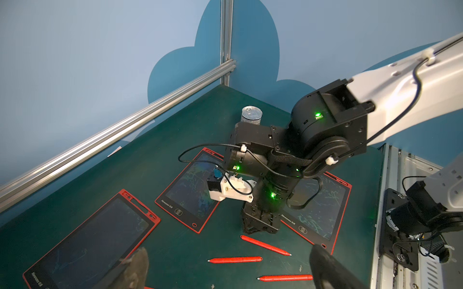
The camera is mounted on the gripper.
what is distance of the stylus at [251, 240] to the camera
~36.9 cm
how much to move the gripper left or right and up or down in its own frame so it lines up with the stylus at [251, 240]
right by 5.3 cm, down by 23.5 cm
